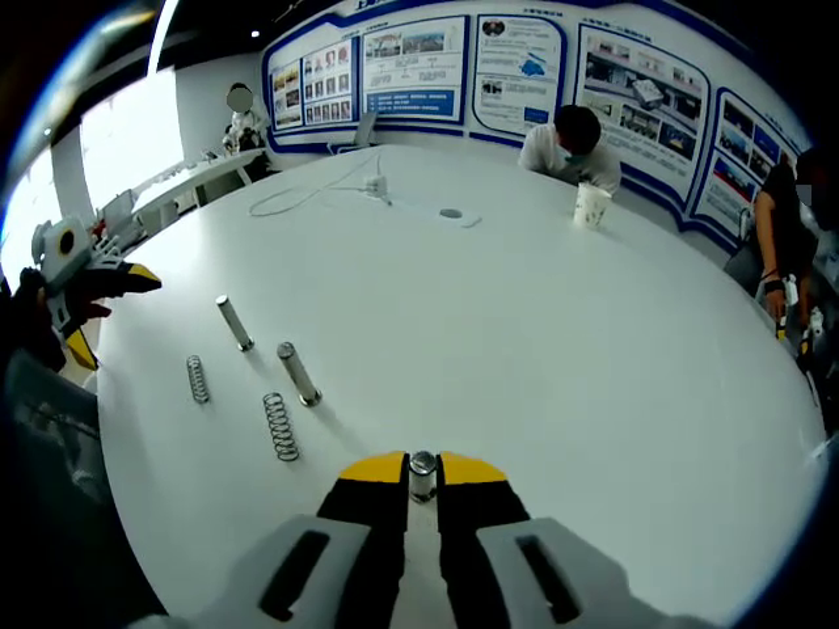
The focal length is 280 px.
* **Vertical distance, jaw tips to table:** 0.046 meters
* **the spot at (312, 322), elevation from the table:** 0.000 meters
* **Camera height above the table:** 0.178 meters
